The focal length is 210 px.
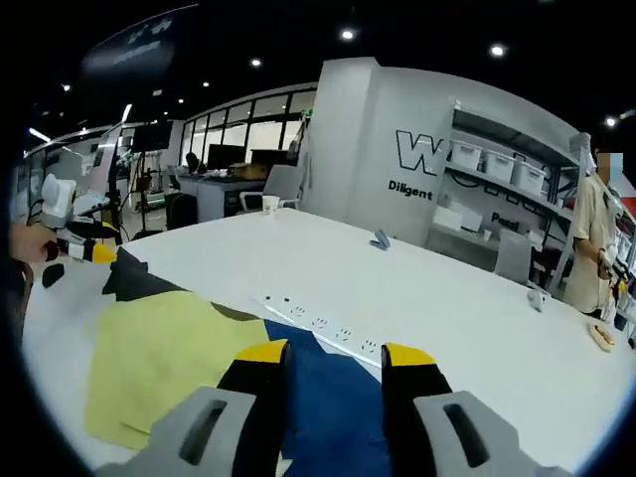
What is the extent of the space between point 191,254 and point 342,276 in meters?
0.414

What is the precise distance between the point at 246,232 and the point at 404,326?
19.81 inches

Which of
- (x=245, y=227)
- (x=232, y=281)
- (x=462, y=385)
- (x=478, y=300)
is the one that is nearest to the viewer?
(x=462, y=385)

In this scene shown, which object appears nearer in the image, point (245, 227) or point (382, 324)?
point (382, 324)

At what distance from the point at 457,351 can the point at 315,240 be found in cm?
40.5

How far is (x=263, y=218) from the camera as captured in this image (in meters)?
0.694

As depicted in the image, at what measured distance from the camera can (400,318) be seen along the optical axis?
0.984ft

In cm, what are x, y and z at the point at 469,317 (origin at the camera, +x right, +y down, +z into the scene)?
(23.6, 11.6, 28.0)

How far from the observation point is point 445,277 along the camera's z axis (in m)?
0.378

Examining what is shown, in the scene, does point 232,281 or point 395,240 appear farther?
point 395,240

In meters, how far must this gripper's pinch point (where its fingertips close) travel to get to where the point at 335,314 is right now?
0.195

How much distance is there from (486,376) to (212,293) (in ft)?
1.570

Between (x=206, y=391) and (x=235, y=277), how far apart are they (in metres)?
0.379

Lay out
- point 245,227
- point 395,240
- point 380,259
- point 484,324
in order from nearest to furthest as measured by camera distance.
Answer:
1. point 484,324
2. point 380,259
3. point 395,240
4. point 245,227

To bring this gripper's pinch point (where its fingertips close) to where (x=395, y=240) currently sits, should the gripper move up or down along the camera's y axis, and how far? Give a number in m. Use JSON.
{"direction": "up", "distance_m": 0.074}

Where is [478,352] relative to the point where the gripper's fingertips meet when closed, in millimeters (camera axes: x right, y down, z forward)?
(207, 96, 92)

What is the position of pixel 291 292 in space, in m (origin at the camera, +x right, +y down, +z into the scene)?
(-0.065, 0.078, 0.362)

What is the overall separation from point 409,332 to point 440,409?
257mm

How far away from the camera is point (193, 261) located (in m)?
0.458

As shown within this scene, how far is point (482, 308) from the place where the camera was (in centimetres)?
29.2

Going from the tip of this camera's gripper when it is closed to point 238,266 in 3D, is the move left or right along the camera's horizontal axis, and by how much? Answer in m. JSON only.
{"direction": "left", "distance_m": 0.208}

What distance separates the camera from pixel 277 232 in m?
0.585

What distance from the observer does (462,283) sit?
35.8cm

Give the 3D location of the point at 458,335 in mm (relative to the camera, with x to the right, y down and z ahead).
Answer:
(198, 132, 255)

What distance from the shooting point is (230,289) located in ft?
1.199

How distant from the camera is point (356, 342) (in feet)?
0.880

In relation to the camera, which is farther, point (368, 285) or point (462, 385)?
point (368, 285)
